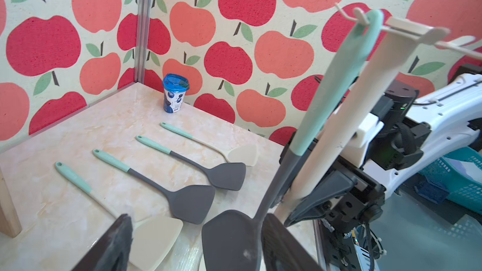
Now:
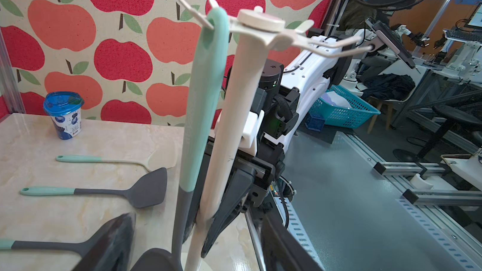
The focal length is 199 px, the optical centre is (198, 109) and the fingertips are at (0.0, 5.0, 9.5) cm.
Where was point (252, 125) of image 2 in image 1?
[369, 127]
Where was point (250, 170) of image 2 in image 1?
[350, 176]
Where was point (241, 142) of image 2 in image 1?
[352, 137]
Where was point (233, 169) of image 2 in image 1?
[333, 167]
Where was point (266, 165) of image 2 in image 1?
[371, 179]
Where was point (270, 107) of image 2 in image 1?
[388, 132]
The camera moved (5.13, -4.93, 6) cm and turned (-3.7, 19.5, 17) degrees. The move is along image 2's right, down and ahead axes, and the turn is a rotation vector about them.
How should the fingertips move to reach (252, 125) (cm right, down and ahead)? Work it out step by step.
In image 1: (369, 127)
Lens distortion: small
Corrected for the turn = (369, 127) rotated by (3.7, -19.5, -17) degrees = (273, 79)
Parallax in y = 79 - 125 = -46 px
Pixels from centre = 79 - 109 = -30 px
Depth = (focal length × move down - pixels from centre × move ahead) / parallax = (199 × (-4.93) - (-30) × 6) / (-46) = (-981.07 - (-180)) / (-46) = -801.07 / (-46) = 17.4 cm
Right of the camera = (x - centre x) × depth / focal length = (252 - 198) × 17.4 / 199 = 4.7 cm
Down from the camera = (y - centre y) × depth / focal length = (125 - 109) × 17.4 / 199 = 1.4 cm
From the fingertips = (right, down, depth) - fingertips = (4.7, 1.4, 17.4) - (0.0, 5.0, 9.5) = (4.7, -3.6, 7.9) cm
Between the fingers? no
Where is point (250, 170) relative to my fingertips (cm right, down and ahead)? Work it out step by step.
In image 1: (350, 176)
Lens distortion: small
Corrected for the turn = (350, 176) rotated by (3.7, -19.5, -17) degrees = (270, 122)
Parallax in y = 122 - 170 = -48 px
Pixels from centre = 122 - 109 = 13 px
Depth = (focal length × move down - pixels from centre × move ahead) / parallax = (199 × (-4.93) - 13 × 6) / (-48) = (-981.07 - 78) / (-48) = -1059.07 / (-48) = 22.1 cm
Right of the camera ≈ 5.8 cm
Down from the camera ≈ 6.3 cm
From the fingertips = (right, down, depth) - fingertips = (5.8, 6.3, 22.1) - (0.0, 5.0, 9.5) = (5.8, 1.3, 12.6) cm
Between the fingers? no
